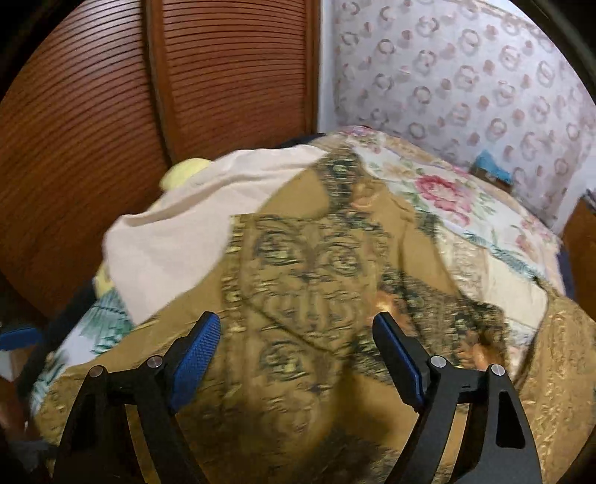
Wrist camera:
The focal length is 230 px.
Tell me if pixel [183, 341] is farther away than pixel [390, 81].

No.

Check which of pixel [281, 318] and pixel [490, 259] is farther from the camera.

Pixel [490, 259].

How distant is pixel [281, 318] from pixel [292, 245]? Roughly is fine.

Approx. 54 mm.

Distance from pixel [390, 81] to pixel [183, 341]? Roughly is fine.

Approx. 1970 mm.

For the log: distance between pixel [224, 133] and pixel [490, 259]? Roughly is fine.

Approx. 845 mm.

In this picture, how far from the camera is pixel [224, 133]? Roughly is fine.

Approx. 730 mm.

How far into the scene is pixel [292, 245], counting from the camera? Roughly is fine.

Approx. 162 mm.

